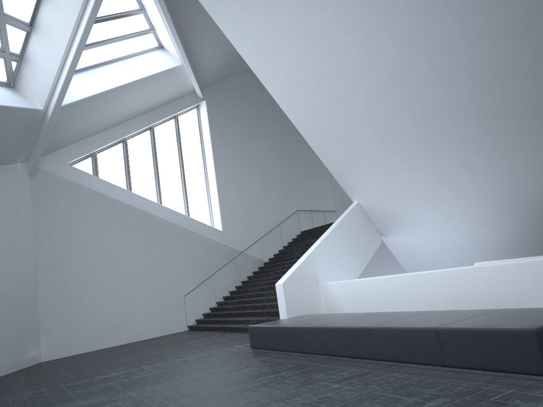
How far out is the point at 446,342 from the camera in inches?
208

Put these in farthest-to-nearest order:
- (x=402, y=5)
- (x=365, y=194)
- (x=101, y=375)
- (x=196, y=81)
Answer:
1. (x=196, y=81)
2. (x=365, y=194)
3. (x=101, y=375)
4. (x=402, y=5)

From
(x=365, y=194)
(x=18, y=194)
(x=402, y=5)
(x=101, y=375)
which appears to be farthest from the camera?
(x=365, y=194)

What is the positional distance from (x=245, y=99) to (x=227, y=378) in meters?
17.4

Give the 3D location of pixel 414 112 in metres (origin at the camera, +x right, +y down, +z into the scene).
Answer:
(3.35, -2.14, 11.00)

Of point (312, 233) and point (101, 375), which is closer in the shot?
point (101, 375)

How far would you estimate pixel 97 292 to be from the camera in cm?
1530

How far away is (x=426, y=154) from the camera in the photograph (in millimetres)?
12183

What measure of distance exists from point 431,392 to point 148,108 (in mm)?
15800

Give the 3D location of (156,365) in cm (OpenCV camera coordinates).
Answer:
(-236, 333, 967)

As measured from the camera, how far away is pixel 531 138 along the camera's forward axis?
9.66m

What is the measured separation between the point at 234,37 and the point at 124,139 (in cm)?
735

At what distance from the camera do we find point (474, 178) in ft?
39.1

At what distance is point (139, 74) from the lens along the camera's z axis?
16.3 meters

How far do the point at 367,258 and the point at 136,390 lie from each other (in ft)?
35.9

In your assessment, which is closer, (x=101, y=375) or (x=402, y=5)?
(x=402, y=5)

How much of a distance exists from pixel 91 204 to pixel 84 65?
14.9 ft

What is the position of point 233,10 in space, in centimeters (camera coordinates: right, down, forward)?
(-93, -474, 1156)

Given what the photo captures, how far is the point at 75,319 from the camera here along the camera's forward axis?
14.6 meters

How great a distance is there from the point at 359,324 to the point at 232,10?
328 inches

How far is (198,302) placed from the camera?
59.5 ft

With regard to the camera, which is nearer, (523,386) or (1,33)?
(523,386)

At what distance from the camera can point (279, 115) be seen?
24.4 m
